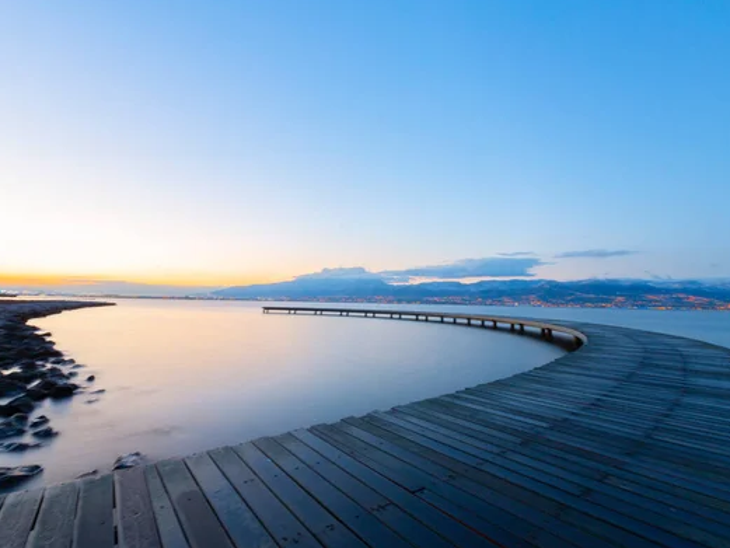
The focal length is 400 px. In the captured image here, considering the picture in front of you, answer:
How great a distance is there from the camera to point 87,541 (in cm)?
229

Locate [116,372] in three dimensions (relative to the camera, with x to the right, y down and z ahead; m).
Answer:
(-8.94, 3.55, 14.20)

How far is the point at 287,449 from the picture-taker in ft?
12.4

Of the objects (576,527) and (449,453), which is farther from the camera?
(449,453)

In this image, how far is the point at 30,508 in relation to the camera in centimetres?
265

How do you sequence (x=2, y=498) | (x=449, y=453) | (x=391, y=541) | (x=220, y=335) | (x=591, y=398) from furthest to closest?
(x=220, y=335) > (x=591, y=398) > (x=449, y=453) > (x=2, y=498) > (x=391, y=541)

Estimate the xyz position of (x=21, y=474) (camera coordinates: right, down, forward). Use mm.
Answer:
(-4786, 2799, 5470)

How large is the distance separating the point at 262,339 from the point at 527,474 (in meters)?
24.5

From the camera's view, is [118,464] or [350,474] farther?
[118,464]

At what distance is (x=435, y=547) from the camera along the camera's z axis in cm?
225

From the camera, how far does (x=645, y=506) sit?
2.75 m

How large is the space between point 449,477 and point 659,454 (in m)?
2.15

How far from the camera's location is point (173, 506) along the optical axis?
2.69 meters

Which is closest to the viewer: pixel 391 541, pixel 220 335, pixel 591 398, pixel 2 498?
pixel 391 541

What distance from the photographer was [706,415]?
5.09m

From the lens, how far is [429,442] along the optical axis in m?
4.02

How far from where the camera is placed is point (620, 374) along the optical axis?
7949 mm

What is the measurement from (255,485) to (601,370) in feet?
26.2

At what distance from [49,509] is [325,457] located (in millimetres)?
1995

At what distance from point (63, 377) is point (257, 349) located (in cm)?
1007

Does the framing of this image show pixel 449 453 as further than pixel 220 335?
No

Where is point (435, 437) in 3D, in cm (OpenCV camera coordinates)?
(72, 171, 414)

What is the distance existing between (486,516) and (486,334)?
28.1 meters
